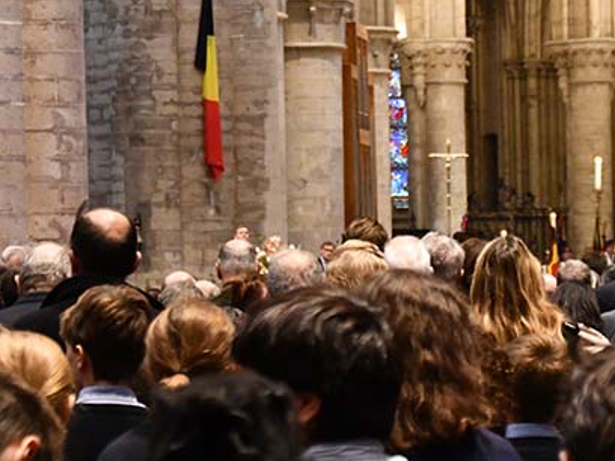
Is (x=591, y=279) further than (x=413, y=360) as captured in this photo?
Yes

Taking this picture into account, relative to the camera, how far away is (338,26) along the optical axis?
3262cm

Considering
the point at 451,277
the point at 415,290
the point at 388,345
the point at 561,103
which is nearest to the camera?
the point at 388,345

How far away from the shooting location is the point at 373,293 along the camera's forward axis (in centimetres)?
508

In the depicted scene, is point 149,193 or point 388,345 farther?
point 149,193

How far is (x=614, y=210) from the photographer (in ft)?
156

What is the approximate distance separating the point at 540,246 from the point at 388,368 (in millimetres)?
42080

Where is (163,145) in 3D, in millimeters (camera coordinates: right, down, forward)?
(-1503, -891, 23630)

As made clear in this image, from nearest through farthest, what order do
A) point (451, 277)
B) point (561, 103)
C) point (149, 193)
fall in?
point (451, 277)
point (149, 193)
point (561, 103)

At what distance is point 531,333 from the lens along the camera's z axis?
5.92 meters

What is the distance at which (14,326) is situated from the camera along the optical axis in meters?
8.02

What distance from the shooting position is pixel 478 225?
45.1 m

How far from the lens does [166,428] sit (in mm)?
3310

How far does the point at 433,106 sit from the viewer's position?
4294 cm

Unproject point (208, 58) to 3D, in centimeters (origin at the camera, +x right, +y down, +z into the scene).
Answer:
(-106, -185, 2424)

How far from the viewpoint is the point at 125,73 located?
929 inches

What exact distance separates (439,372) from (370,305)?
460mm

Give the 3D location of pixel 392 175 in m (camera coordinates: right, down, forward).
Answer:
(1.74, -1.12, 45.99)

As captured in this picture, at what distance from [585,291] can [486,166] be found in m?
39.1

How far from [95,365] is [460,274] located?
5219 mm

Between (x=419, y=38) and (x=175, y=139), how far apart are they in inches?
761

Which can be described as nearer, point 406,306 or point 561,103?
point 406,306

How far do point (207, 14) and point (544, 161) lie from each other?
2441 centimetres
